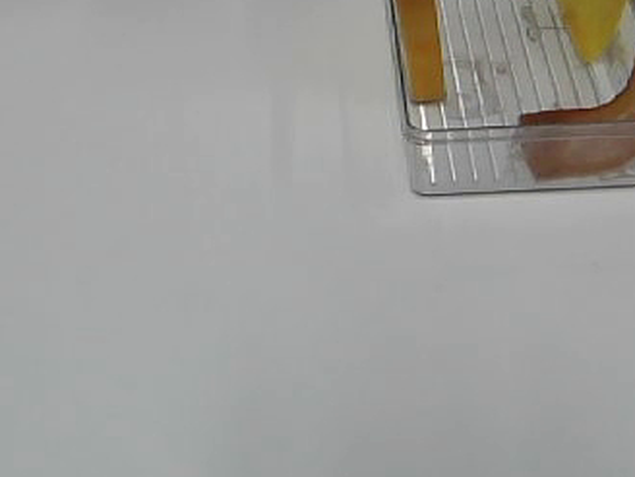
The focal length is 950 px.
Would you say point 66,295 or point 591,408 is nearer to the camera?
point 591,408

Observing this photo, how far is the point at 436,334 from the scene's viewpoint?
1.404ft

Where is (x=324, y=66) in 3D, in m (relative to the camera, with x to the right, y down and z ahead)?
(0.004, -0.098, 0.546)

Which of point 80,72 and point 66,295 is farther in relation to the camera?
point 80,72

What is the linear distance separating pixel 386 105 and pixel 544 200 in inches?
4.14

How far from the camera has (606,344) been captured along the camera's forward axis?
0.422m

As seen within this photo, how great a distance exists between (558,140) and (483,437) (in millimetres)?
146

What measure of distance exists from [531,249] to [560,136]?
0.183ft

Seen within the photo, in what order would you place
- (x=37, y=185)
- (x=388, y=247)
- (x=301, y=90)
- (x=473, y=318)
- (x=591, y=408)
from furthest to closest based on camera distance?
(x=301, y=90) > (x=37, y=185) > (x=388, y=247) > (x=473, y=318) > (x=591, y=408)

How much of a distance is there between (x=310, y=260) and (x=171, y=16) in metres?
0.208

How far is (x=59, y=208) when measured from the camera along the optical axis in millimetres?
483

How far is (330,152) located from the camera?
0.504 m

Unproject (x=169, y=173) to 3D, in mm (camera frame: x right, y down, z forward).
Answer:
(-76, -34, 496)

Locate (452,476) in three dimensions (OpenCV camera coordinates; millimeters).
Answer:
(54, 95, 384)

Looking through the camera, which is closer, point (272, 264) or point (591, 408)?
point (591, 408)

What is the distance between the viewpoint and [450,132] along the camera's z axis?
1.442 feet

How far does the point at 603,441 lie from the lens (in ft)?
1.285

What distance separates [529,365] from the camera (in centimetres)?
41.6

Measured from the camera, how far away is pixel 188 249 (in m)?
0.464

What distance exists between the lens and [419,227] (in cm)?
46.8

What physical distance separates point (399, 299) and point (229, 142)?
5.32 inches

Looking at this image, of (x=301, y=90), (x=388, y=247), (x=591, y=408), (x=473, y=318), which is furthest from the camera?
(x=301, y=90)

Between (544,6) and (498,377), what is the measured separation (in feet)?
0.870
